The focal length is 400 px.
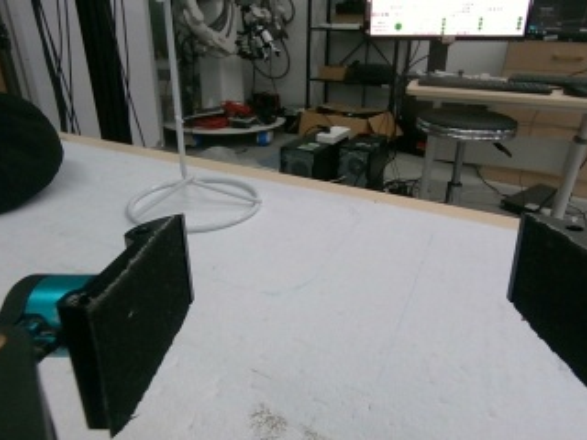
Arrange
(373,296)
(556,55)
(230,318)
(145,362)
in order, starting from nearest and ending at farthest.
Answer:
(145,362) → (230,318) → (373,296) → (556,55)

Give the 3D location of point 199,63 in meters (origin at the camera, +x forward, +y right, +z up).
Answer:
(3.089, -0.723, 1.209)

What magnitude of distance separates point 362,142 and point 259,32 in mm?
1519

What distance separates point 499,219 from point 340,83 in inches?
110.31

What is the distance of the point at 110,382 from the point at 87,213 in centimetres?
38.4

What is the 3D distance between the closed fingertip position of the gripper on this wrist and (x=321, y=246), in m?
0.237

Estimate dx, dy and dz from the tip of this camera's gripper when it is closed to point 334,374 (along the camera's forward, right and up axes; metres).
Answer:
(0.107, 0.010, -0.079)

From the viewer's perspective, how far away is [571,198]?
213.3 cm

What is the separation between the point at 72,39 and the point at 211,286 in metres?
1.564

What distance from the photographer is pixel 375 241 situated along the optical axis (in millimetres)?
358

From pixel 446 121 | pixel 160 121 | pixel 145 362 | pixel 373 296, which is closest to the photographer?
pixel 145 362

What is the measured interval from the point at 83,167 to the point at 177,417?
0.436m

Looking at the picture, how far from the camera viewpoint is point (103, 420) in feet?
0.217

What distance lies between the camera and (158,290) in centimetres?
8.1

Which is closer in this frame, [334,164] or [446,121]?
[446,121]

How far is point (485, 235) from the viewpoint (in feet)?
1.214

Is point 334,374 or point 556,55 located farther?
point 556,55

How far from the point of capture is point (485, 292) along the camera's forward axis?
288 mm

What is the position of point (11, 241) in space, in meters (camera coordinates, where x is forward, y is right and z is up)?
(0.352, -0.243, -0.018)

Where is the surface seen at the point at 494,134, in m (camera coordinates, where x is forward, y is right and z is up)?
(1.149, 0.592, 0.251)

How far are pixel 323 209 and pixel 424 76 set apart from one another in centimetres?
133.9

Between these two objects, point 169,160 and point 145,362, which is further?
point 169,160

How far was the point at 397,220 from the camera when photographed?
39.5 cm

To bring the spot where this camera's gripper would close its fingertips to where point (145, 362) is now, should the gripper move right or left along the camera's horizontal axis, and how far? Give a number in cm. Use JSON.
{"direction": "left", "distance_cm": 4.1}

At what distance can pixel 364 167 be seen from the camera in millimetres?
1760

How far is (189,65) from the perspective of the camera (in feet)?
10.047

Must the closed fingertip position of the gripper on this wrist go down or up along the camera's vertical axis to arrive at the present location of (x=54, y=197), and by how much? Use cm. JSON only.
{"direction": "up", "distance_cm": 3.1}
